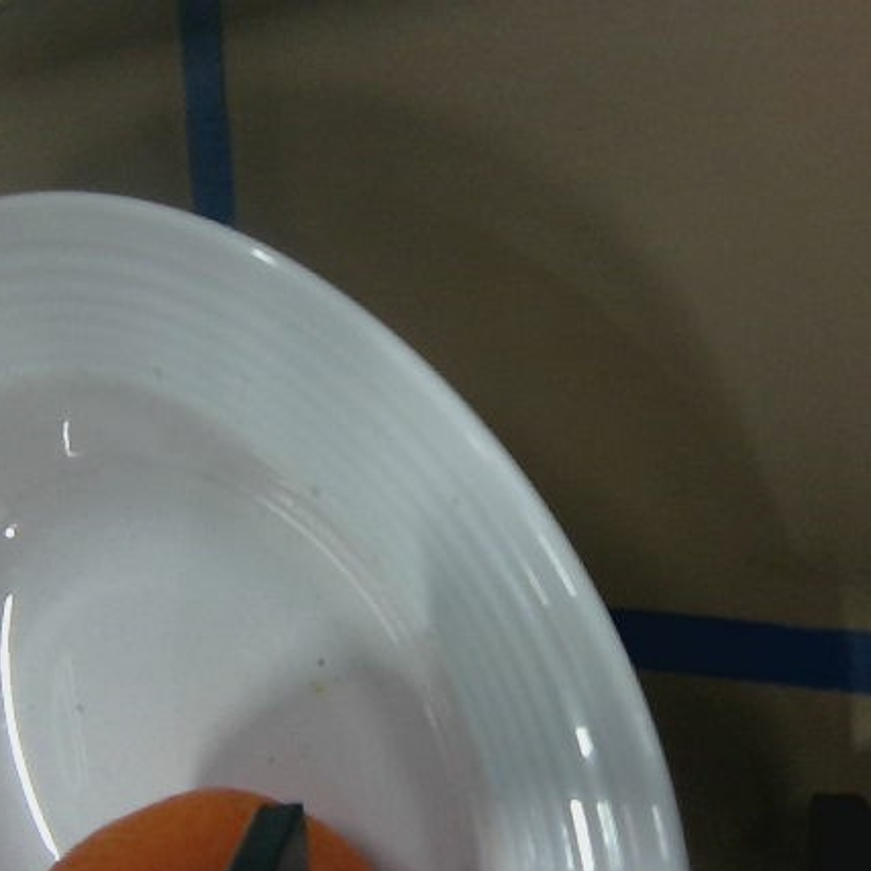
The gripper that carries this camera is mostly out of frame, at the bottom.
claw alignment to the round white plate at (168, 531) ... 2.8 inches left, 1.9 inches up.
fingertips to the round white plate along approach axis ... 1.0 inches.
